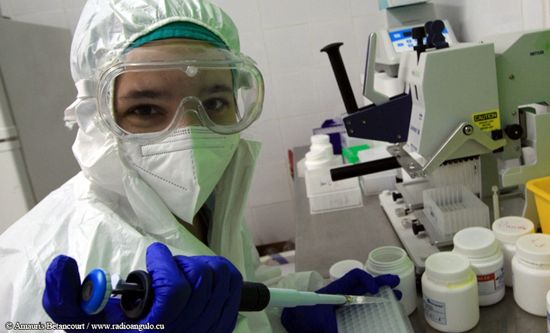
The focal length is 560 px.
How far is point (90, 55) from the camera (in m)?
0.65
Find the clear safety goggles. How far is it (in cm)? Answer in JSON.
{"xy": [179, 90], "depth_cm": 65.3}
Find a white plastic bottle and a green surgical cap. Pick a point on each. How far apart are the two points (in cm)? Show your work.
White plastic bottle: pixel (483, 262), depth: about 61.7 cm
Green surgical cap: pixel (179, 33), depth: about 64.9 cm
Offset across the image: about 42.9 cm
Depth offset = 64.9 - 61.7 = 3.2 cm
Straight-line distance = sqrt(offset across the image^2 + depth offset^2) = sqrt(42.9^2 + 3.2^2) = 43.0 cm
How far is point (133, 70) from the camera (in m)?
0.63
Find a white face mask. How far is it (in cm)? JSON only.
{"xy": [183, 166], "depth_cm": 64.3}
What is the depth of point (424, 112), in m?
0.68
